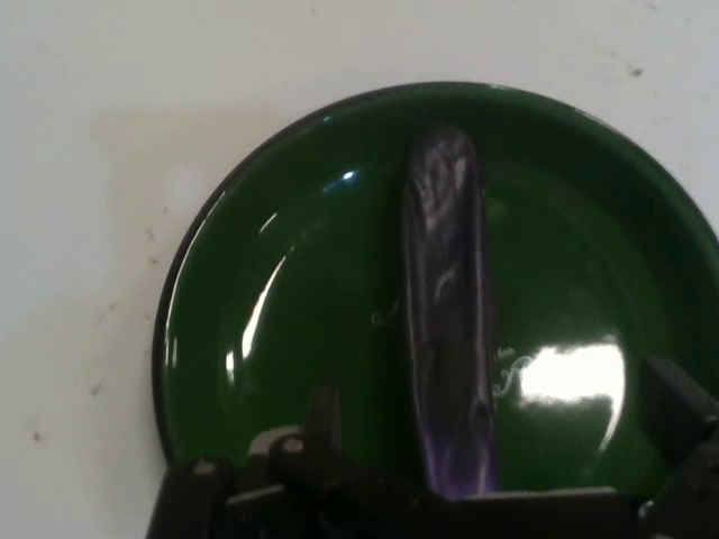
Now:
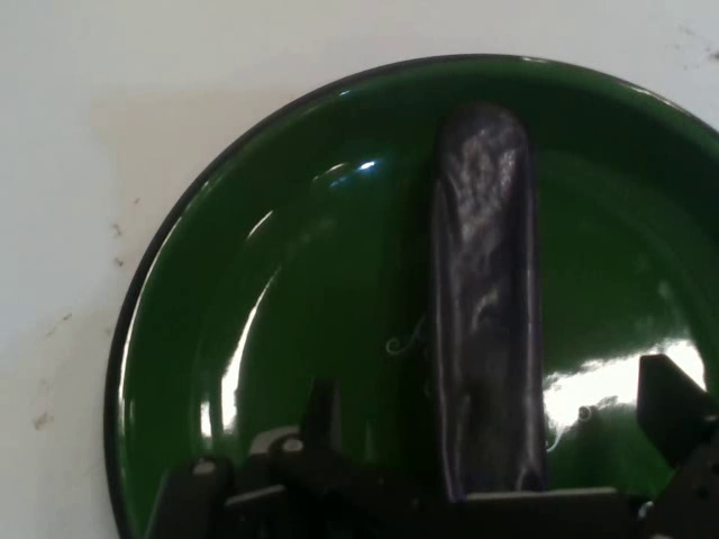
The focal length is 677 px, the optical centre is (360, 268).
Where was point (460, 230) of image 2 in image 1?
[424, 223]
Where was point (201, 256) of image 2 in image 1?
[221, 252]
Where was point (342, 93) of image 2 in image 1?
[325, 118]
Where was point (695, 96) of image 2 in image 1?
[618, 107]
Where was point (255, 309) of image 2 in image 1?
[265, 292]
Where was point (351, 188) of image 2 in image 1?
[338, 192]
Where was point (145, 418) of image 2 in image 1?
[184, 378]
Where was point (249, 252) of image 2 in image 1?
[258, 247]
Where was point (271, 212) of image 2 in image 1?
[276, 214]
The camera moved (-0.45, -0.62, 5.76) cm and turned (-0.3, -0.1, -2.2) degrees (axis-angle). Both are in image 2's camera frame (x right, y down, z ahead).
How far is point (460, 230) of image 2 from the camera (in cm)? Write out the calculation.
Match in image 1: (424, 223)
Lens distortion: small
Corrected for the turn = (424, 223) rotated by (0.3, 0.1, 2.2) degrees = (427, 222)
Parallax in x = 427 - 460 = -33 px
Pixels from centre = 427 - 360 = 67 px
Depth = (focal length * move right - pixels from centre * move ahead) / parallax = (677 * (-0.45) - 67 * 5.76) / (-33) = (-304.65 - 385.92) / (-33) = -690.57 / (-33) = 20.9 cm
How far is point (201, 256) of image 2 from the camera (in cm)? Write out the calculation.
Match in image 1: (221, 252)
Lens distortion: small
Corrected for the turn = (221, 252) rotated by (0.3, 0.1, 2.2) degrees = (223, 243)
Parallax in x = 223 - 201 = 22 px
Pixels from centre = 223 - 360 = -137 px
Depth = (focal length * move right - pixels from centre * move ahead) / parallax = (677 * (-0.45) - (-137) * 5.76) / 22 = (-304.65 - (-789.12)) / 22 = 484.47 / 22 = 22.0 cm
